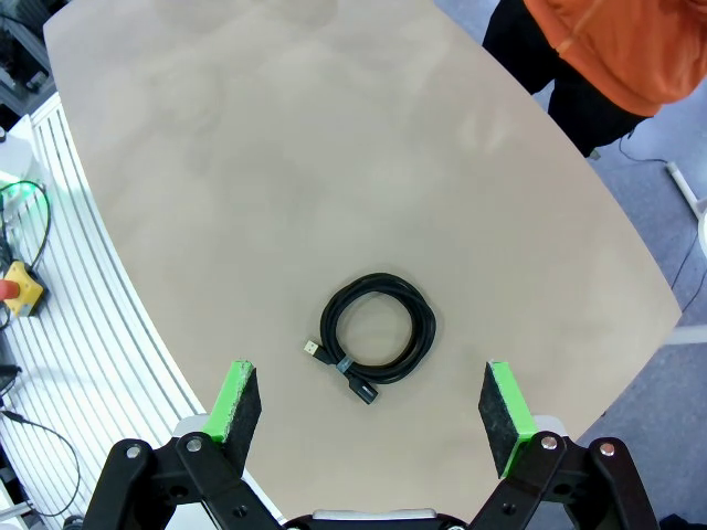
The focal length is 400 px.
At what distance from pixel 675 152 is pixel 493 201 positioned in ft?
5.93

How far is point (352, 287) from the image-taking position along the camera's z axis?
0.44 meters

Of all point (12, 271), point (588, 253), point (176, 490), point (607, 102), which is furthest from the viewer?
point (607, 102)

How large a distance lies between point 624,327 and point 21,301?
0.98 metres

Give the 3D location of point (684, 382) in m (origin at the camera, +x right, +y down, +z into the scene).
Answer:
(1.430, 0.471, 1.270)

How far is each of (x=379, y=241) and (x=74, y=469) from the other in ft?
2.25

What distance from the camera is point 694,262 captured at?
136.7 cm

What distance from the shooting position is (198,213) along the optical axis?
475 millimetres

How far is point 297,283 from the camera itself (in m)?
0.46

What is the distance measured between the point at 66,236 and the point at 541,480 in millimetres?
820

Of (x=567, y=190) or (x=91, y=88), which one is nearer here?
(x=567, y=190)

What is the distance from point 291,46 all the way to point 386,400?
0.50m

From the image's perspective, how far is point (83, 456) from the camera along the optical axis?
554mm

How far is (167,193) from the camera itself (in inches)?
18.92

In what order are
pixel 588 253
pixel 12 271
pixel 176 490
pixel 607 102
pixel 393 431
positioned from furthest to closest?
pixel 607 102 → pixel 12 271 → pixel 588 253 → pixel 393 431 → pixel 176 490

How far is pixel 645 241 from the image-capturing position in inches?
54.60

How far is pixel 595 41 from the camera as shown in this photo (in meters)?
0.52

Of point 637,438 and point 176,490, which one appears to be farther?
point 637,438

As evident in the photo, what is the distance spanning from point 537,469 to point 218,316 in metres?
0.42

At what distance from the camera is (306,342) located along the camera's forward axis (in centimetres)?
44.8

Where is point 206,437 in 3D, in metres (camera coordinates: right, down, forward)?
(-0.039, 0.043, 0.094)

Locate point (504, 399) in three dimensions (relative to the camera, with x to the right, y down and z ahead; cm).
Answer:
(4.5, 3.8, 11.2)

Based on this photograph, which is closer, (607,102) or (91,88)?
(91,88)
